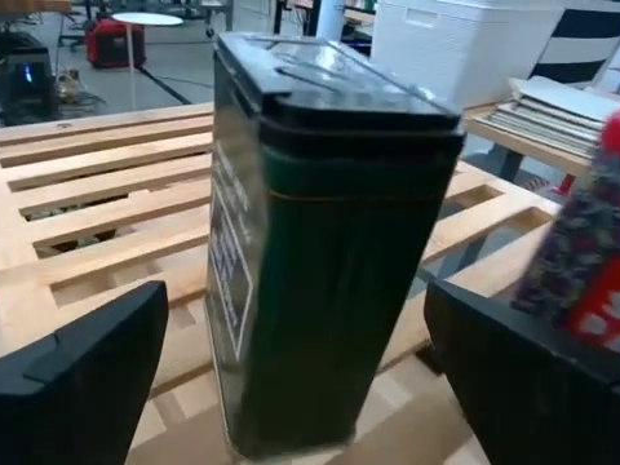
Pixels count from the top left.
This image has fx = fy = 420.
Prompt: distance left right from fingers to the red container at <619, 246>? Tell me briefly.
Response: Approximately 4.9 centimeters right.

Prompt: If I want the jaws centered on the dark green tin at <319, 246> vertically in the wrist view, how far up or down do I go? Answer in a sentence.
Response: Moving 3.2 centimeters up aligns it.

Prompt: How much up-down offset separates the red container at <619, 246> from the TCP's approach line in the tool frame? Tell me briefly.
Response: 2.9 centimeters up in the tool frame.

